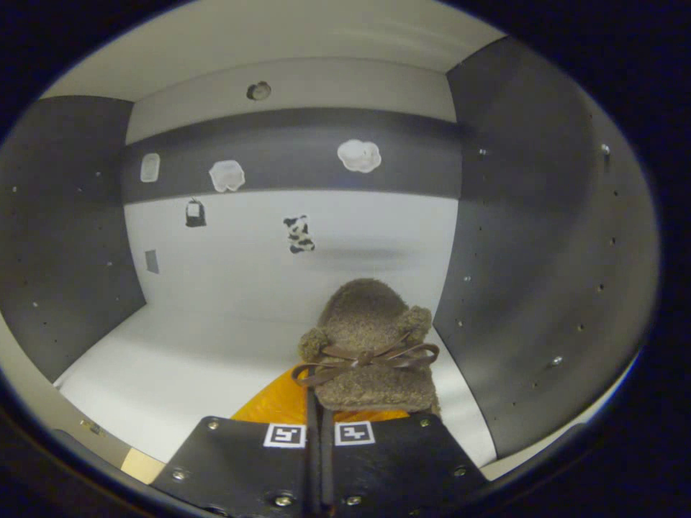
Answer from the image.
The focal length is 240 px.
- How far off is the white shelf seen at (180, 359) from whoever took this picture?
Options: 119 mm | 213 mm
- 213 mm
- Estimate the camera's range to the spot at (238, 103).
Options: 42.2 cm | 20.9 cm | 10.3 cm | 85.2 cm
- 20.9 cm
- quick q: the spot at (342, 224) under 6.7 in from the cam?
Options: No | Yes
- No
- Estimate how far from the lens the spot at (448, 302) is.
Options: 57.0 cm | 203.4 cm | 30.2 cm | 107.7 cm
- 30.2 cm
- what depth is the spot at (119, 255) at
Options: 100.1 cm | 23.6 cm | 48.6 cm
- 23.6 cm
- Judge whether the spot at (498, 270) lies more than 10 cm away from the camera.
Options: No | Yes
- Yes
